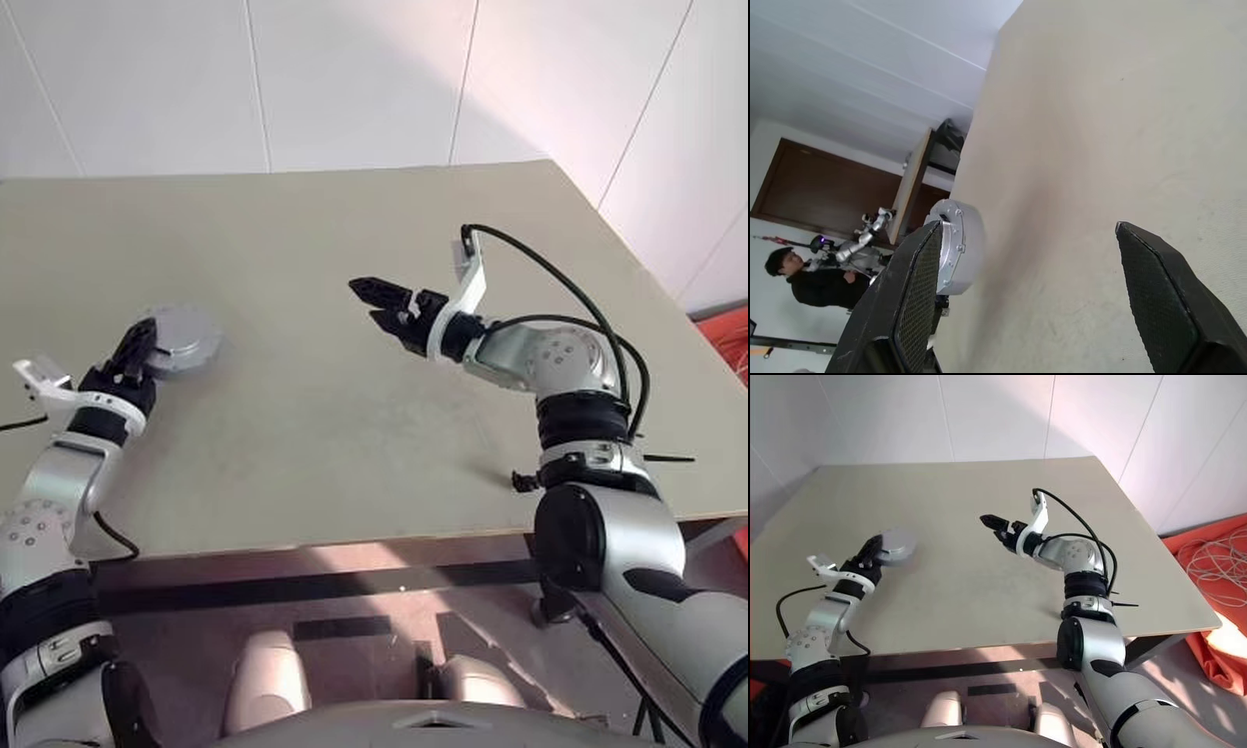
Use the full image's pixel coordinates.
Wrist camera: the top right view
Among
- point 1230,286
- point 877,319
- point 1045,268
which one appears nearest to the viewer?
point 877,319

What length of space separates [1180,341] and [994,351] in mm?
293

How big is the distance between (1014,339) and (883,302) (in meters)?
0.260

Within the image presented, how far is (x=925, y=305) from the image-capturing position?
80mm

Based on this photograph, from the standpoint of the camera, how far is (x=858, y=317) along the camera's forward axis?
67mm

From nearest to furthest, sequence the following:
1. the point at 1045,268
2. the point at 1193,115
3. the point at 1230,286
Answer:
the point at 1230,286, the point at 1193,115, the point at 1045,268

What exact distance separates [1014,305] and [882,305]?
0.874ft

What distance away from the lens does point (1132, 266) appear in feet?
0.306

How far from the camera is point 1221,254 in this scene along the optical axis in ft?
0.497

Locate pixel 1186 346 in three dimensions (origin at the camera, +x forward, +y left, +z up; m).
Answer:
(0.065, -0.041, -0.035)

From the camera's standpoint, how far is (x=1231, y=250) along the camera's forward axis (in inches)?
5.85

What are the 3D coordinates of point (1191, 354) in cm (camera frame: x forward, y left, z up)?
(6.4, -4.1, -3.6)

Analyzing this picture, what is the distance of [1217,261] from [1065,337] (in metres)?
0.126

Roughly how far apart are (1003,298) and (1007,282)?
0.058 feet

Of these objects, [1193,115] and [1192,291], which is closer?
[1192,291]

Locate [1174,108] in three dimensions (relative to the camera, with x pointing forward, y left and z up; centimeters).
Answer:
(20.9, -12.3, 5.2)

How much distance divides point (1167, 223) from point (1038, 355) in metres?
0.155

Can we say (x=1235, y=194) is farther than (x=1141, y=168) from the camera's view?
No

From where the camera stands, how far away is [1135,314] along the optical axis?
0.300 feet

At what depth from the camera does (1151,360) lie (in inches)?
3.12

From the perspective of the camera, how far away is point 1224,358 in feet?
0.198

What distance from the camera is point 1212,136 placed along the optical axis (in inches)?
6.99
